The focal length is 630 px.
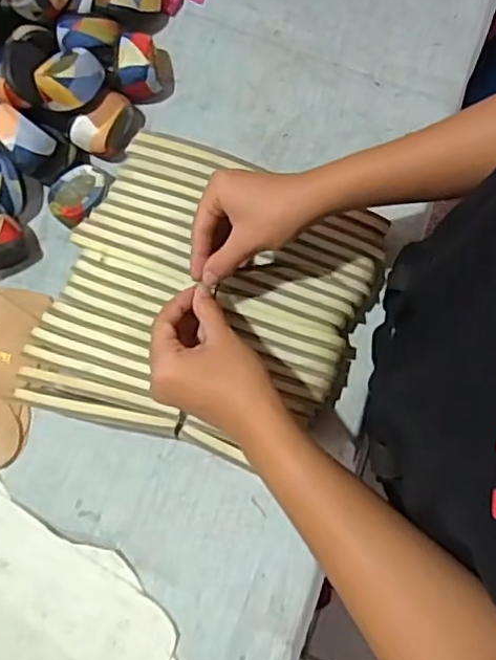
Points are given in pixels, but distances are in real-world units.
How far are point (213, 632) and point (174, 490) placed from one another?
108mm

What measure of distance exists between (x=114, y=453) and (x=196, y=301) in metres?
0.19

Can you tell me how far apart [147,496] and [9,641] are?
0.14 m

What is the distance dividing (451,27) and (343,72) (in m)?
0.12

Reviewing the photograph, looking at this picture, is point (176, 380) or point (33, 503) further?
point (33, 503)

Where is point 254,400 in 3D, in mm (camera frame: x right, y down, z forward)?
(7, 42, 435)

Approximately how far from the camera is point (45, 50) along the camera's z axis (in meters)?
0.59

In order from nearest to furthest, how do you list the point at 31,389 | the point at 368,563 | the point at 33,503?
the point at 368,563
the point at 31,389
the point at 33,503

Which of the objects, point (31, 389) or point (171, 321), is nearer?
point (171, 321)

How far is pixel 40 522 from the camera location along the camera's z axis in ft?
1.97

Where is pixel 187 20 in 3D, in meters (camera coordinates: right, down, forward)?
(-0.065, -0.326, 0.631)

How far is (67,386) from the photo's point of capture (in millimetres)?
530

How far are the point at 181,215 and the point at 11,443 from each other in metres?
0.25

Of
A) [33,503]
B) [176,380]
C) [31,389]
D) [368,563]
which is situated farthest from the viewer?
[33,503]

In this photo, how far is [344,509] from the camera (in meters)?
0.40

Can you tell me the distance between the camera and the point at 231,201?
1.486 ft

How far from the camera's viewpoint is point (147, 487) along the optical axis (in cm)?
58.9

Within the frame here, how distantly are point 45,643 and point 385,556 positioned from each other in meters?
0.33

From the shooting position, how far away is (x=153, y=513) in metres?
0.59

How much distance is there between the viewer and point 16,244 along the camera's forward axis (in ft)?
1.99

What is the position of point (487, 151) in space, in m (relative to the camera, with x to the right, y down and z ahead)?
(0.156, -0.116, 0.382)

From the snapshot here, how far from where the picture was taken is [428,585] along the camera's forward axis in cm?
36.1

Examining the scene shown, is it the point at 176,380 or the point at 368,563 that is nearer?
the point at 368,563
